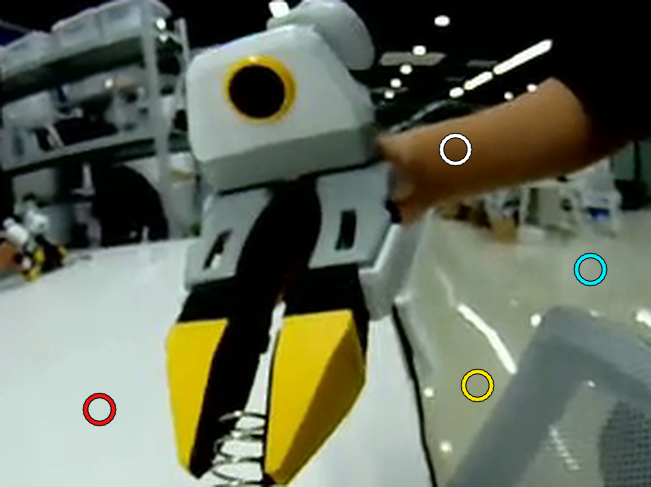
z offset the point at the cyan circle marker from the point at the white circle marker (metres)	3.2
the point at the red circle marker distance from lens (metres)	0.4
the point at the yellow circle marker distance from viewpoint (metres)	2.0
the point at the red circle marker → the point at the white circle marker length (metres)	0.4
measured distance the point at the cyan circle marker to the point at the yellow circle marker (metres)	2.2
